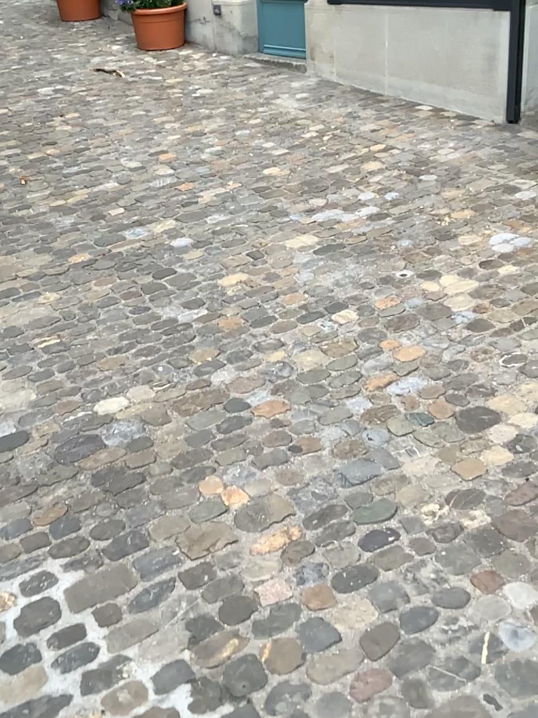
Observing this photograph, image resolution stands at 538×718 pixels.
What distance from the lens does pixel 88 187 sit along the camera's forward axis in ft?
15.5

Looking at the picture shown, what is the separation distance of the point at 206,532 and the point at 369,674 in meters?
0.59

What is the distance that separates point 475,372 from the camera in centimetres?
292

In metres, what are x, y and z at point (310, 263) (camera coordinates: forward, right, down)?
(3.74, 0.18, -0.40)

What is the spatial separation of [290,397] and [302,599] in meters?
0.87

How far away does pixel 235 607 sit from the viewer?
2099 mm

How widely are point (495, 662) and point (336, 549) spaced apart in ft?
1.55

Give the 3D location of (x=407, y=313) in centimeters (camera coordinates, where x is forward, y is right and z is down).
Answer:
(331, 51, -17)

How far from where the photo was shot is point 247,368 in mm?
3030

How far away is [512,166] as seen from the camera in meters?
4.68

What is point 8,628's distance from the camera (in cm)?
206

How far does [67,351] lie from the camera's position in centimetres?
318

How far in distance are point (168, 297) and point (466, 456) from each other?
1469 millimetres

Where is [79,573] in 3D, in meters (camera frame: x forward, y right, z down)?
(2.21, -0.46, 0.52)

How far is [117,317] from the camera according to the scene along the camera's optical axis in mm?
3391

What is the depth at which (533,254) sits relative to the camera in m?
3.69
